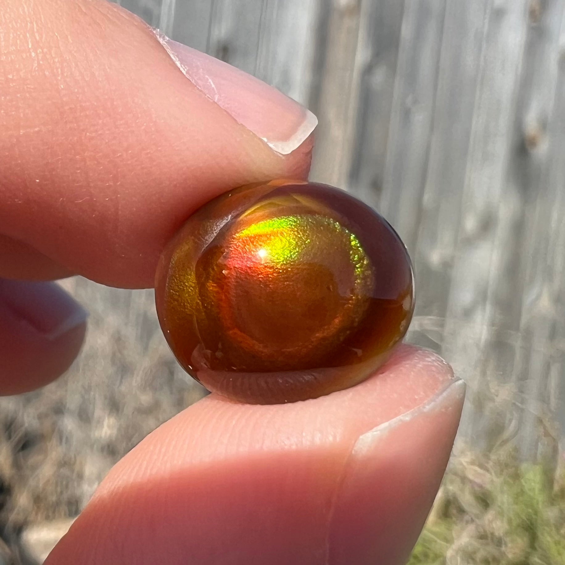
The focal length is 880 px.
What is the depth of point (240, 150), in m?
0.061
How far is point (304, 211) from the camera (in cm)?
5.2
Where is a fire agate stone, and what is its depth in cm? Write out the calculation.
Location: (284, 291)
Endpoints: (158, 307), (410, 278)
Size in the image = √((410 - 158)² + (307 - 278)²) = 254 px
Real size ≈ 1.5 cm
Depth = focal length × real size / size in the image = 880 × 1.5 / 254 = 5.2 cm
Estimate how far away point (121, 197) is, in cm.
6.4
